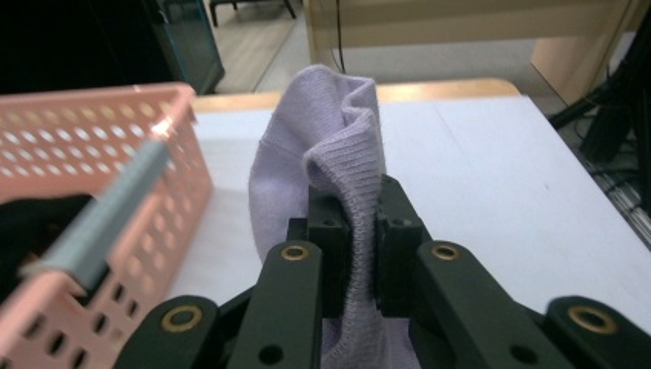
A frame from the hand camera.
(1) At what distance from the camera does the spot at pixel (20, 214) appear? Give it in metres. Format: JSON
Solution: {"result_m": 0.222}
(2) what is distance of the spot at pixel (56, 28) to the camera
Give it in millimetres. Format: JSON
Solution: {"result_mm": 1101}
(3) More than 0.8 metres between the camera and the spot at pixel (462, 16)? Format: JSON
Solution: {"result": true}
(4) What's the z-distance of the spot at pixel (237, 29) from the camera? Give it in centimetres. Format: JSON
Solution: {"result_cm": 273.5}
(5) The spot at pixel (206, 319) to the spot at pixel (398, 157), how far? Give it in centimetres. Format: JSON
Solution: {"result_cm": 23.1}
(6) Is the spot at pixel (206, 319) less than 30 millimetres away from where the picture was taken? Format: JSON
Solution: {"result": false}
